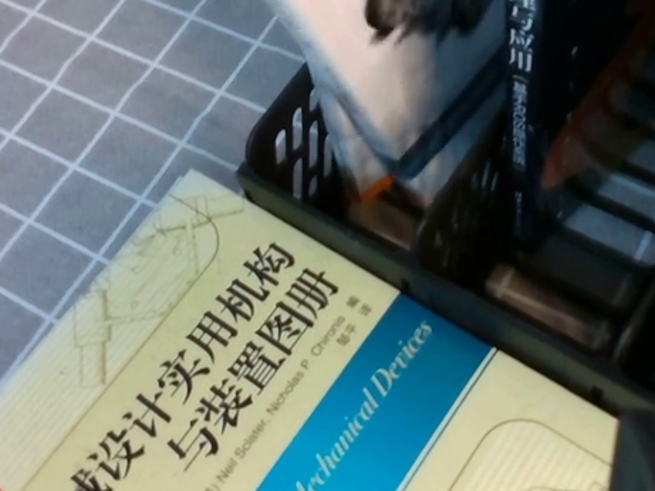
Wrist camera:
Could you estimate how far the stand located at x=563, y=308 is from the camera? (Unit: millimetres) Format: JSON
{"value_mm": 396}

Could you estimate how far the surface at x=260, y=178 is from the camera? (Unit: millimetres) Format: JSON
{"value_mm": 362}

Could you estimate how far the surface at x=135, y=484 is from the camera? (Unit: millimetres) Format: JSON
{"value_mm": 328}

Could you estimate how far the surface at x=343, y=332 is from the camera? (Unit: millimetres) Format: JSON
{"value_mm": 343}

